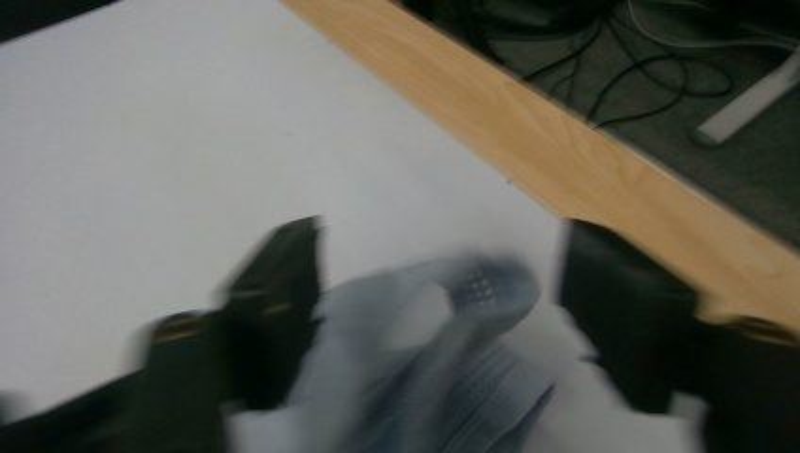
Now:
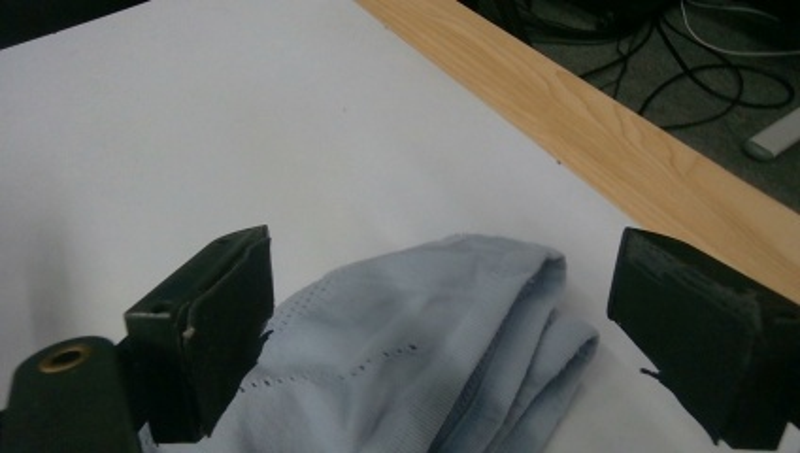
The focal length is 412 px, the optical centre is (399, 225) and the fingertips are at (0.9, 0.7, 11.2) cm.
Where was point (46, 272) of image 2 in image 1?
out of view
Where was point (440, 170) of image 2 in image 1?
[391, 195]
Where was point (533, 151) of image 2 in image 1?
[483, 171]
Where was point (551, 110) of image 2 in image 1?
[501, 123]
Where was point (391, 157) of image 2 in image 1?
[340, 182]
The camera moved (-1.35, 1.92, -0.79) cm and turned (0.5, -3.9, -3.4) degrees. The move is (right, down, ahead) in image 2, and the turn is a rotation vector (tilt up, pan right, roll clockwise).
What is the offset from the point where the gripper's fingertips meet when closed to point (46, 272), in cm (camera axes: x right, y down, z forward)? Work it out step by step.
Same point in image 1: out of view, so can't triangulate
Estimated depth ≈ 23.7 cm
Right of the camera ≈ -20.6 cm
Down from the camera ≈ 2.7 cm
Offset = (right, down, depth) - fingertips = (-20.6, 2.7, 23.7) - (0.9, 0.7, 11.2) = (-21.5, 2.0, 12.5) cm
Between the fingers? no
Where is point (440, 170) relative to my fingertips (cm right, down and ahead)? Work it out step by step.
Same point in image 1: (391, 195)
Lens distortion: small
Corrected for the turn = (391, 195) rotated by (-0.5, 3.9, 3.4) degrees = (421, 199)
Shift in y = 199 - 170 = 29 px
Pixels from centre = 199 - 225 = -26 px
Depth = (focal length * move down - pixels from centre * move ahead) / shift = (412 * 1.92 - (-26) * (-0.79)) / 29 = (791.04 - 20.54) / 29 = 770.5 / 29 = 26.6 cm
Right of the camera = (x - centre x) * depth / focal length = (440 - 399) * 26.6 / 412 = 2.6 cm
Down from the camera = (y - centre y) * depth / focal length = (170 - 225) * 26.6 / 412 = -3.6 cm
Offset = (right, down, depth) - fingertips = (2.6, -3.6, 26.6) - (0.9, 0.7, 11.2) = (1.7, -4.3, 15.4) cm
Between the fingers? no
